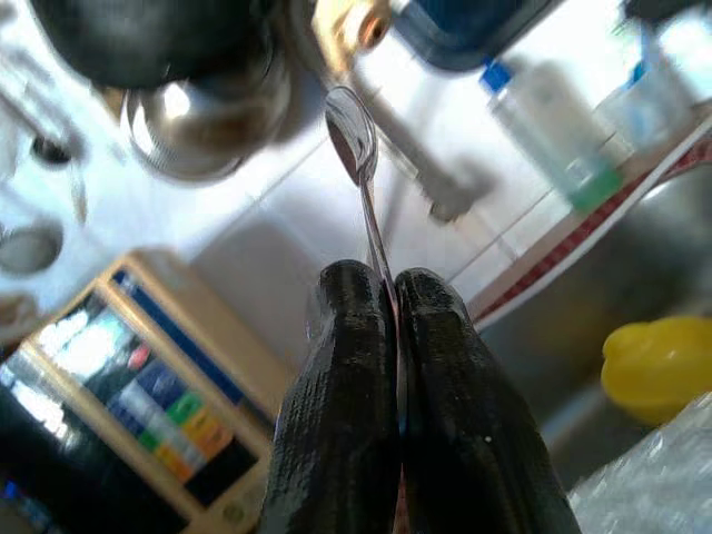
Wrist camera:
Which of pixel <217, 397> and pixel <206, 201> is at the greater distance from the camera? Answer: Pixel <206, 201> is the farther one.
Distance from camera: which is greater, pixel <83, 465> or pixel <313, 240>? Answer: Pixel <313, 240> is deeper.
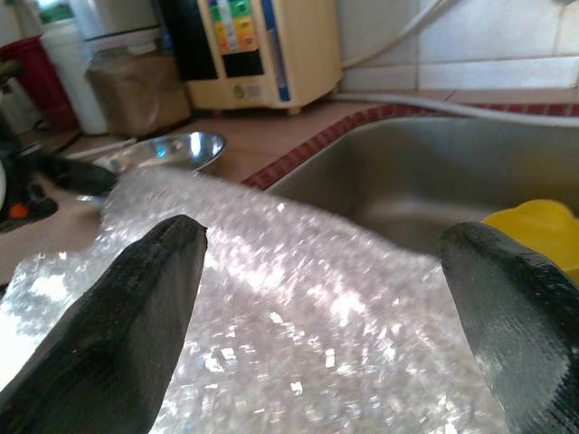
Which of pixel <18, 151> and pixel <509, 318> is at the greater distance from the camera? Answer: Pixel <18, 151> is the farther one.
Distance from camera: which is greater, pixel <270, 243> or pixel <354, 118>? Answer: Pixel <354, 118> is deeper.
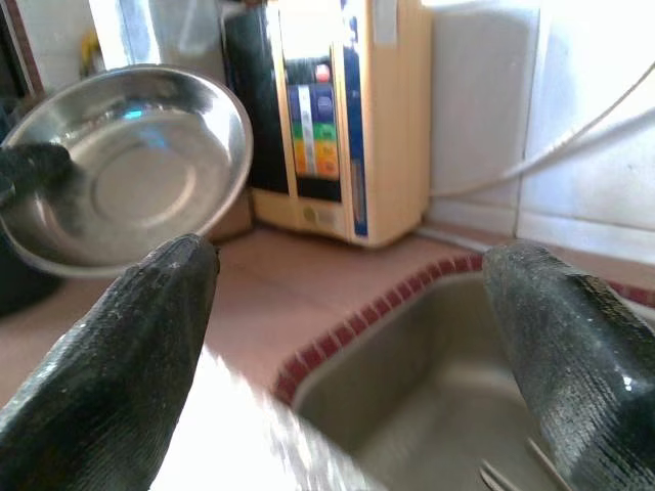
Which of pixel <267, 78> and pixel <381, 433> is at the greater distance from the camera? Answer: Pixel <267, 78> is the farther one.
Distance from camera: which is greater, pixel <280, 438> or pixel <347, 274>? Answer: Pixel <347, 274> is deeper.
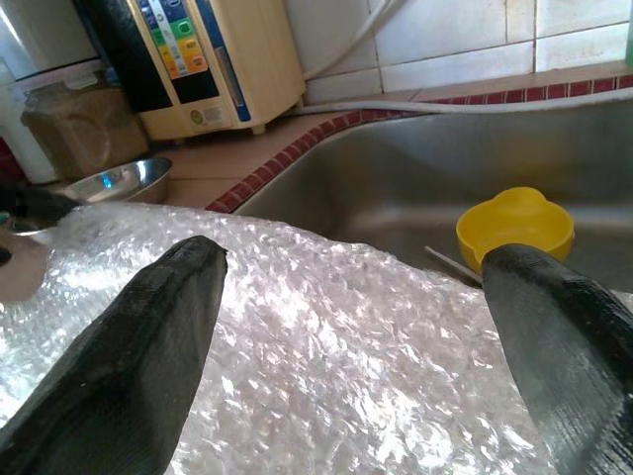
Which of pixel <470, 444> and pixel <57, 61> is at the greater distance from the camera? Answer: Pixel <57, 61> is the farther one.
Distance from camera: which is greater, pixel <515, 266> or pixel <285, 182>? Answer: Pixel <285, 182> is deeper.
